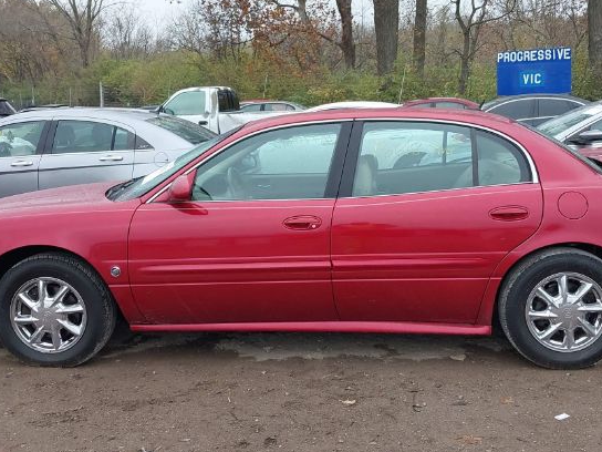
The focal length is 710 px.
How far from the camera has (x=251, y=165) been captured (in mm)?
4320

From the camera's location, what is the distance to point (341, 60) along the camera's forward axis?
1402 inches

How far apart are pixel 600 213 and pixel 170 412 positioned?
260 cm

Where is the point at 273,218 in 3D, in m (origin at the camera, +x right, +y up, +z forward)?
(-0.15, 0.04, 4.10)

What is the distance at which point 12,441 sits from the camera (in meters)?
3.58

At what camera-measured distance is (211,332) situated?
16.3 feet

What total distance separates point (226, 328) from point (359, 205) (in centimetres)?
110

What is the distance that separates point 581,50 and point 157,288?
2070 centimetres

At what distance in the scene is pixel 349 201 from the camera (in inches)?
162

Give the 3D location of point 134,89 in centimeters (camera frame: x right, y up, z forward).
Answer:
(-739, 608, 3184)

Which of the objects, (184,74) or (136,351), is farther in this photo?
(184,74)

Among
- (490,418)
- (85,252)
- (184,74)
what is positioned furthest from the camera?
(184,74)

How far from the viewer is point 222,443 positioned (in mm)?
3448

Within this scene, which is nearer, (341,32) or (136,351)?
(136,351)

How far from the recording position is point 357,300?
13.6ft

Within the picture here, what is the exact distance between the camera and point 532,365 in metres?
4.17

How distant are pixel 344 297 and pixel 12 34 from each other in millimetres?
48906

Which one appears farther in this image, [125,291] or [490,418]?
[125,291]

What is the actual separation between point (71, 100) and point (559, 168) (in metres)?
35.1

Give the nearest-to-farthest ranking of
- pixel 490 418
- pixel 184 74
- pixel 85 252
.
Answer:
pixel 490 418
pixel 85 252
pixel 184 74

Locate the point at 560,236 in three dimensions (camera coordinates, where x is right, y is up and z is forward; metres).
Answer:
(1.46, -0.06, 3.94)

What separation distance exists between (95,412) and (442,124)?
2.53 metres

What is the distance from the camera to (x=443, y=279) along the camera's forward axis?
4033 millimetres
